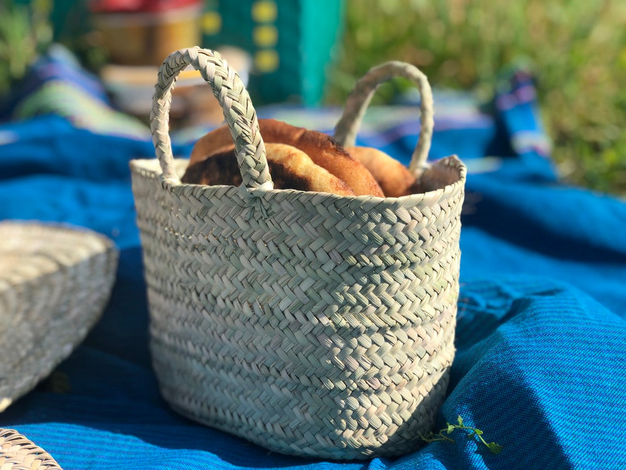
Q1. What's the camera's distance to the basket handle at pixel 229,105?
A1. About 68.4 centimetres

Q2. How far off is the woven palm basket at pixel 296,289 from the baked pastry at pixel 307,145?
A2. About 13.3 centimetres

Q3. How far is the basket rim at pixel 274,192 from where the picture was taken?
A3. About 69.3 centimetres

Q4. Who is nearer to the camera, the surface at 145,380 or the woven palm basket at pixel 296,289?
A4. The woven palm basket at pixel 296,289

